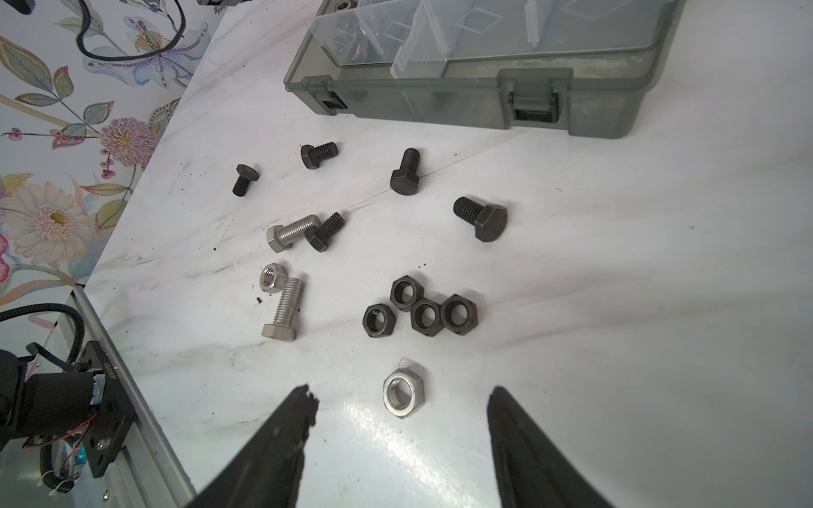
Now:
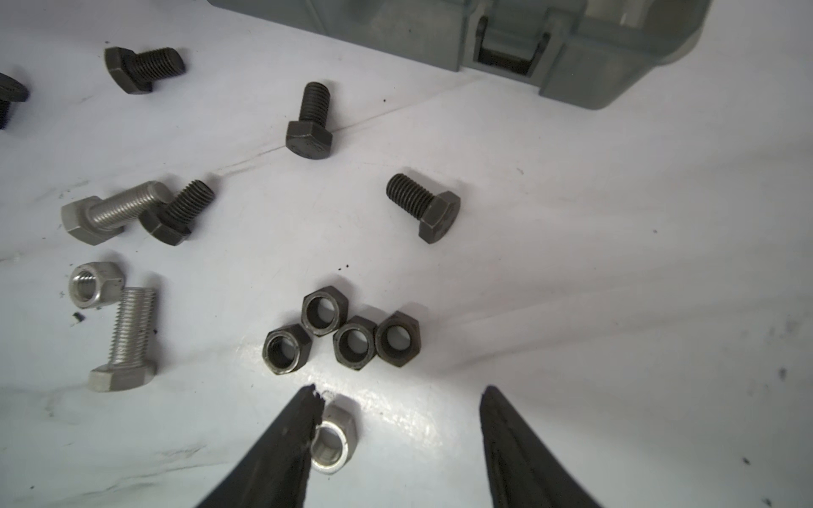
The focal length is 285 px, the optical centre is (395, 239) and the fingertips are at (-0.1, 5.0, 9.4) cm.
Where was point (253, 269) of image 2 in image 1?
[362, 268]
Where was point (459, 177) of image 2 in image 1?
[509, 198]
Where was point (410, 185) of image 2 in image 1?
[468, 202]
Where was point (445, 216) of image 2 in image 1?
[492, 218]
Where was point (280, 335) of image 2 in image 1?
[376, 308]
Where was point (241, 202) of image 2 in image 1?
[359, 226]
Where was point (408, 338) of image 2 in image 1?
[465, 315]
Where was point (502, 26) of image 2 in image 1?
[523, 94]
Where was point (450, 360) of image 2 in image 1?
[502, 337]
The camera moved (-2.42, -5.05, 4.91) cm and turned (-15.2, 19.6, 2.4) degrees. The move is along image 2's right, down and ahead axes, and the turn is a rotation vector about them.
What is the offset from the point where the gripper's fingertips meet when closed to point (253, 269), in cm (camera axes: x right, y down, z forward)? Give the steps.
In image 1: (362, 268)
Lens distortion: small
Without the rotation = (362, 268) rotated by (15.2, -19.6, -2.4) degrees = (253, 194)
Shift in y = 194 - 269 = -75 px
Pixels from centre = 194 - 239 = -45 px
Depth = (focal length · move down - pixels from centre · move ahead) / shift = (285 · (-5.05) - (-45) · 4.91) / (-75) = (-1439.25 - (-220.95)) / (-75) = -1218.3 / (-75) = 16.2 cm
Right of the camera = (x - centre x) · depth / focal length = (253 - 395) · 16.2 / 285 = -8.1 cm
Down from the camera = (y - centre y) · depth / focal length = (269 - 239) · 16.2 / 285 = 1.7 cm
Offset = (right, down, depth) - fingertips = (-8.1, 1.7, 16.2) - (-0.1, 5.0, 9.4) = (-8.0, -3.3, 6.8) cm
Between the fingers? no
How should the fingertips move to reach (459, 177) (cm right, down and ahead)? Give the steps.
In image 1: (509, 198)
Lens distortion: small
Without the rotation = (509, 198) rotated by (15.2, -19.6, -2.4) degrees = (406, 119)
Shift in y = 119 - 177 = -58 px
Pixels from centre = 119 - 239 = -120 px
Depth = (focal length · move down - pixels from centre · move ahead) / shift = (285 · (-5.05) - (-120) · 4.91) / (-58) = (-1439.25 - (-589.2)) / (-58) = -850.05 / (-58) = 14.7 cm
Right of the camera ≈ 3.3 cm
Down from the camera ≈ -3.0 cm
Offset = (right, down, depth) - fingertips = (3.3, -3.0, 14.7) - (-0.1, 5.0, 9.4) = (3.4, -8.0, 5.3) cm
Between the fingers? no
